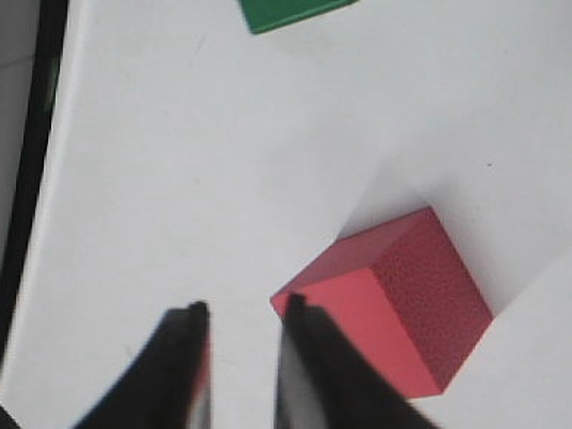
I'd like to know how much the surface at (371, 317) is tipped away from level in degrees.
approximately 4 deg
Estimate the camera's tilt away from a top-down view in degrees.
approximately 45 deg
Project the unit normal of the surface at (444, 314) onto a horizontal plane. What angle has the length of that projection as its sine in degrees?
approximately 88 deg
